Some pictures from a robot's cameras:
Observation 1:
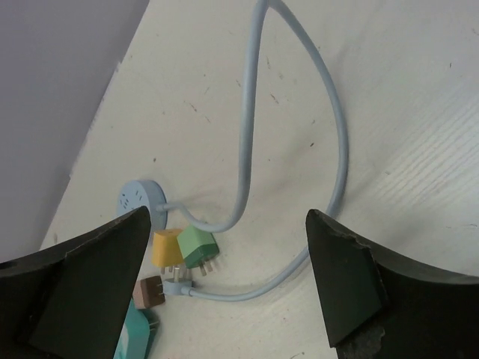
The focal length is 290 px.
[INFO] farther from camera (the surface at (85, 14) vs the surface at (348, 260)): the surface at (85, 14)
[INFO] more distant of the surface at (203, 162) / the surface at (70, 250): the surface at (203, 162)
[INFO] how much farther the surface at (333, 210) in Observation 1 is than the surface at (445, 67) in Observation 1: 5.1 cm
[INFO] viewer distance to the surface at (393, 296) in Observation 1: 6.8 cm
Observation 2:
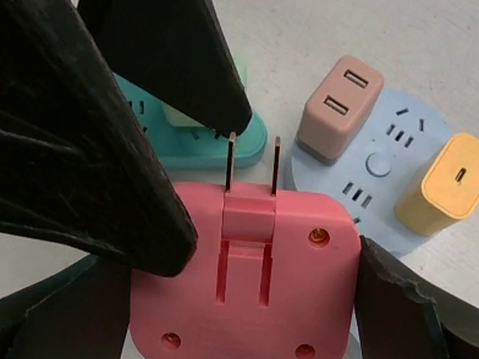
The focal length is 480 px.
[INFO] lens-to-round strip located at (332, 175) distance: 26.3 cm
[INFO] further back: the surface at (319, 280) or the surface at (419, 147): the surface at (419, 147)
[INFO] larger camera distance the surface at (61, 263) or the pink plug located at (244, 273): the surface at (61, 263)
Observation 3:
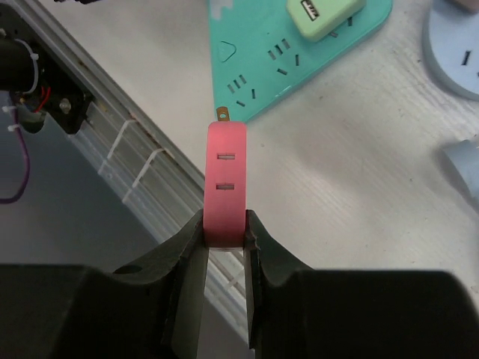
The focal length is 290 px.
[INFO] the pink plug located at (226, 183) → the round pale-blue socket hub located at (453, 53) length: 16.5 cm
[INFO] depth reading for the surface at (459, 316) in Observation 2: 8.3 cm
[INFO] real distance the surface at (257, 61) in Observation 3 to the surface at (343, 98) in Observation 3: 7.5 cm
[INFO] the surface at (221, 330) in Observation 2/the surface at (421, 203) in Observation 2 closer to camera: the surface at (221, 330) in Observation 2
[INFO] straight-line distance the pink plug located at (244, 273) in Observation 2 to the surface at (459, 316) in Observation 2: 6.2 cm
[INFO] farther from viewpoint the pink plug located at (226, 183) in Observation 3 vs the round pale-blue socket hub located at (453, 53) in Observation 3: the round pale-blue socket hub
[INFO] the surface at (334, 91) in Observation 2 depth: 22.9 cm
